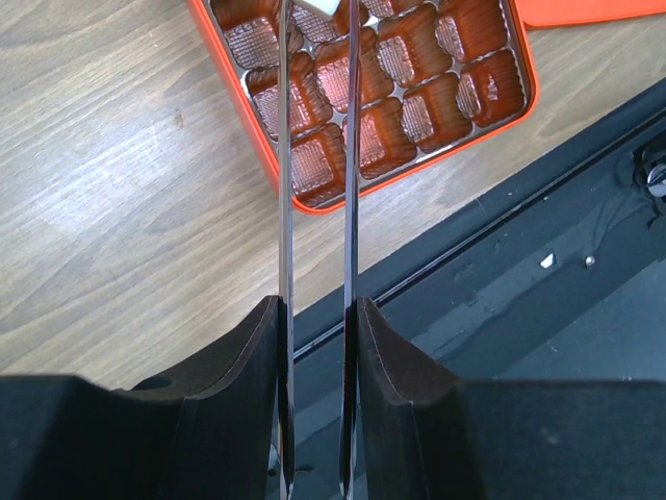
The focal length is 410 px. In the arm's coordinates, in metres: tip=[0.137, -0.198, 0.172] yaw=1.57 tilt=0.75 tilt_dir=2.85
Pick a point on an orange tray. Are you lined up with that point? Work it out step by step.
Orange tray: pixel (450, 78)
Going straight down, the gripper lands at: (272, 246)
Error right in the picture ≈ 0.118 m
Error up in the picture ≈ 0.115 m
Picture right, in the arm's axes = (cos(yaw), sin(yaw)) = (cos(1.57), sin(1.57)) = (0.001, 1.000)
Picture up, in the arm's axes = (-sin(yaw), cos(yaw)) = (-1.000, 0.001)
Move = error right × picture right + error up × picture up = 0.118 × (0.001, 1.000) + 0.115 × (-1.000, 0.001) = (-0.115, 0.118) m
Target = tip + move = (0.137, -0.198) + (-0.115, 0.118) = (0.022, -0.080) m
Length of the move = √((-0.115)² + 0.118²) = 0.165 m
Lined up (within 0.02 m)? 0.165 ≥ 0.02, so no
